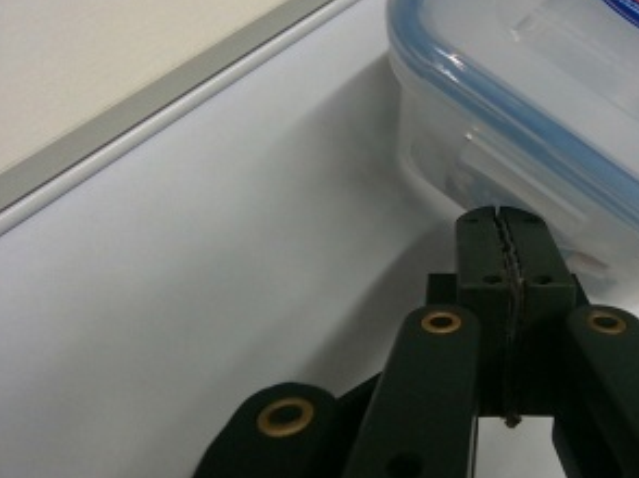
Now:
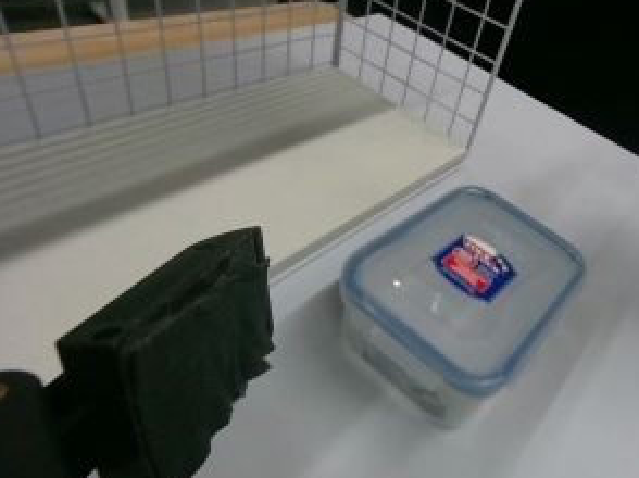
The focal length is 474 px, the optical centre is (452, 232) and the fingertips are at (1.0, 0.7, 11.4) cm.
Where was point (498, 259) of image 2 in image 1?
out of view
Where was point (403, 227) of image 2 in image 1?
out of view
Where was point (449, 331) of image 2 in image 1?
out of view
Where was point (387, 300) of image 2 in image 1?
[499, 64]
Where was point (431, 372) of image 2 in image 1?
[622, 227]
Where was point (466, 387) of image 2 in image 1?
out of view
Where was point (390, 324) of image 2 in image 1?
[512, 119]
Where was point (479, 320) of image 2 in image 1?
out of view
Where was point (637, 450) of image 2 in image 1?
out of view
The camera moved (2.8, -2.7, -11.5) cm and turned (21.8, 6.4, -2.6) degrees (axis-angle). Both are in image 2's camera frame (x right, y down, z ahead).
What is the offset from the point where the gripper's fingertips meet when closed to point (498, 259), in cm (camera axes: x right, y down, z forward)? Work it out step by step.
Match in image 1: out of view, so can't triangulate
Depth by eye ~ 24.8 cm
Right of the camera = (x - centre x) * depth / focal length = (498 - 452) * 24.8 / 474 = 2.4 cm
Down from the camera = (y - centre y) * depth / focal length = (259 - 232) * 24.8 / 474 = 1.4 cm
From the fingertips = (right, down, depth) - fingertips = (2.4, 1.4, 24.8) - (1.0, 0.7, 11.4) = (1.4, 0.7, 13.4) cm
Would closing now pinch that exact spot? no
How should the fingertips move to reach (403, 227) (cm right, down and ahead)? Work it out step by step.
Match in image 1: out of view, so can't triangulate
Depth by eye ~ 24.9 cm
Right of the camera = (x - centre x) * depth / focal length = (403 - 452) * 24.9 / 474 = -2.6 cm
Down from the camera = (y - centre y) * depth / focal length = (227 - 232) * 24.9 / 474 = -0.3 cm
From the fingertips = (right, down, depth) - fingertips = (-2.6, -0.3, 24.9) - (1.0, 0.7, 11.4) = (-3.6, -1.0, 13.5) cm
Would closing now pinch that exact spot? no
